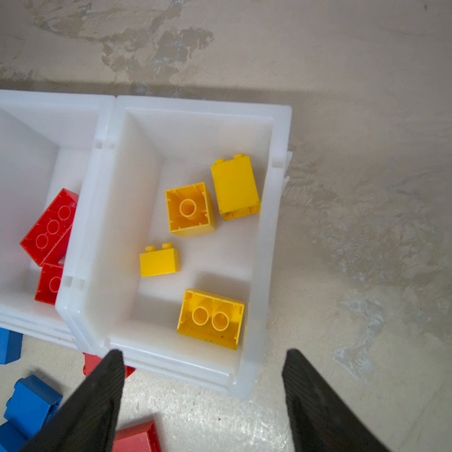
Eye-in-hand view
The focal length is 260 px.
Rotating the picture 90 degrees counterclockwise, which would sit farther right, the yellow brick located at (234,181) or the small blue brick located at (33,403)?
The small blue brick
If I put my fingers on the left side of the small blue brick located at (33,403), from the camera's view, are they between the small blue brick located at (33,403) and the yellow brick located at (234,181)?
No
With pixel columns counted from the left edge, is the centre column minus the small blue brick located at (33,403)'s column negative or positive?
Positive
